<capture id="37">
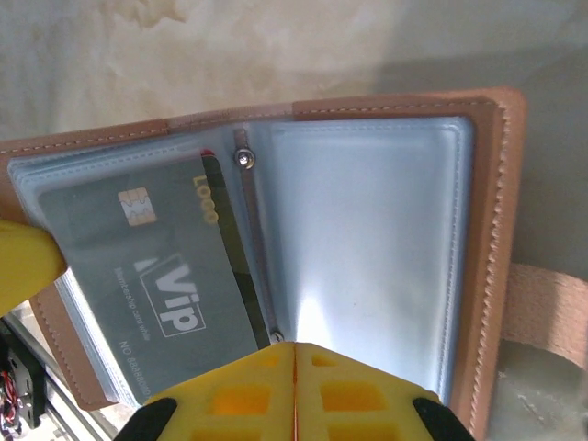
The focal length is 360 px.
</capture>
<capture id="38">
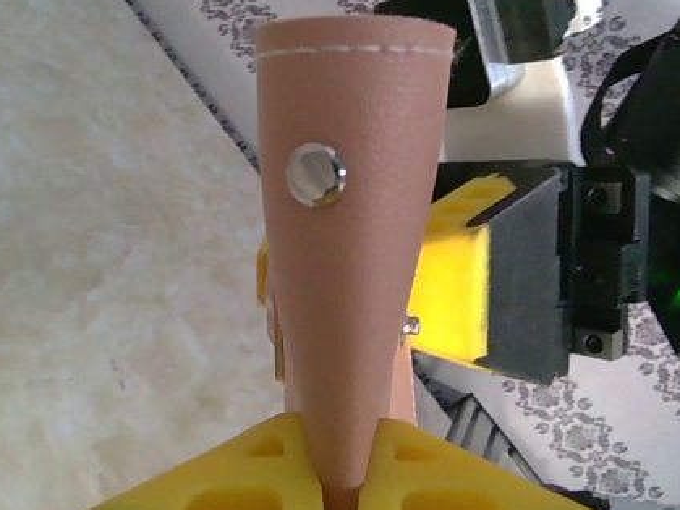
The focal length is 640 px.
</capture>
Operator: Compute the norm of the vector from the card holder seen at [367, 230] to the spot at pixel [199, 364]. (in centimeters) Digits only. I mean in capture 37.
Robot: 7.1
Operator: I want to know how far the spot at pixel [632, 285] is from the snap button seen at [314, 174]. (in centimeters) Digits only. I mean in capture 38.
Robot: 15.8
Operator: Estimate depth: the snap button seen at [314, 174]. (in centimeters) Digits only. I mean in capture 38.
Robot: 6.4
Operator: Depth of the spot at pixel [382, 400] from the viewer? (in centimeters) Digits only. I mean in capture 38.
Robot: 7.3
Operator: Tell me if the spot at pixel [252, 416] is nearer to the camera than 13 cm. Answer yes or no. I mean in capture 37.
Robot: yes
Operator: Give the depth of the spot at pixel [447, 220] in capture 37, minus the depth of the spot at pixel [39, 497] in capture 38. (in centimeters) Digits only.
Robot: -23.5
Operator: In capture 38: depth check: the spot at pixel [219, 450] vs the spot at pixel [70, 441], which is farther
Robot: spot at pixel [70, 441]
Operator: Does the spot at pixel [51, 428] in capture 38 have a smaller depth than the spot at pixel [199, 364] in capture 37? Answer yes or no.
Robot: no
